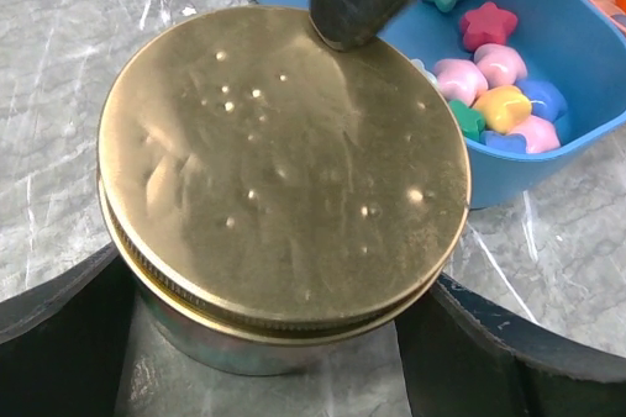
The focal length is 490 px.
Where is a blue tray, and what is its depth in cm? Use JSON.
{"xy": [583, 56], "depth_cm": 19.4}
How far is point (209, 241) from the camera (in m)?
0.090
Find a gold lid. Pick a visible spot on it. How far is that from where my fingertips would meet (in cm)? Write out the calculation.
Where the fingertips would meet: pixel (268, 255), depth: about 14.9 cm
Gold lid: pixel (284, 175), depth: about 10.0 cm
Ahead = object depth - fingertip depth = 10.0 - 14.9 = -4.9 cm
Right of the fingertips: about 0.5 cm
Down from the fingertips: about -2.2 cm
Distance = sqrt(ahead^2 + right^2 + down^2) = sqrt((-4.9)^2 + 0.5^2 + (-2.2)^2) = 5.4 cm
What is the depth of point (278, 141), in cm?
10.4
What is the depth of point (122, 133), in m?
0.098
